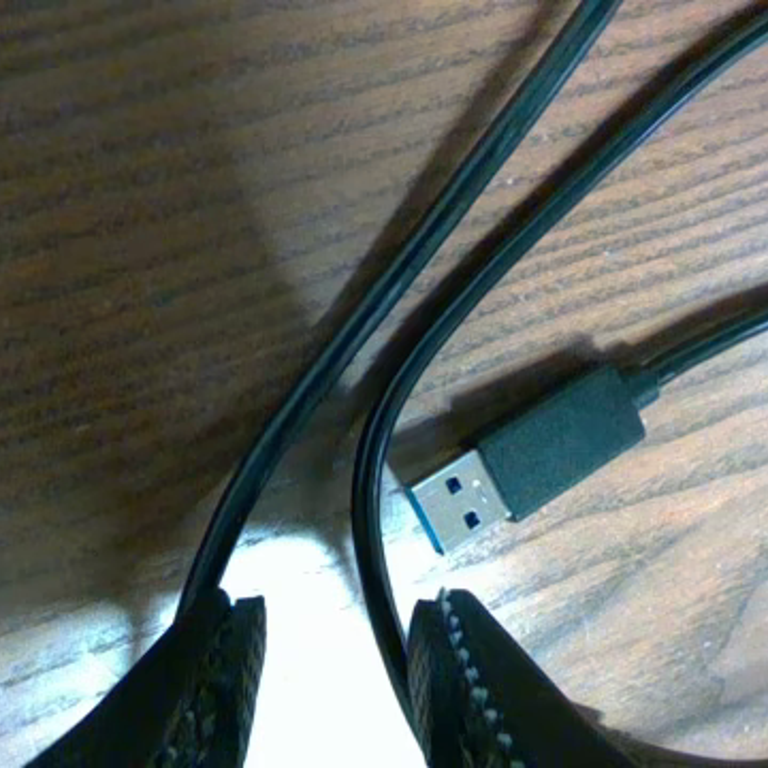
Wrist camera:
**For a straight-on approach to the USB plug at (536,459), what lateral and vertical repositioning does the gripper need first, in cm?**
right 3.2 and up 1.3

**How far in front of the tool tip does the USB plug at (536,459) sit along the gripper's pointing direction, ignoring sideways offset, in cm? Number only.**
2.3

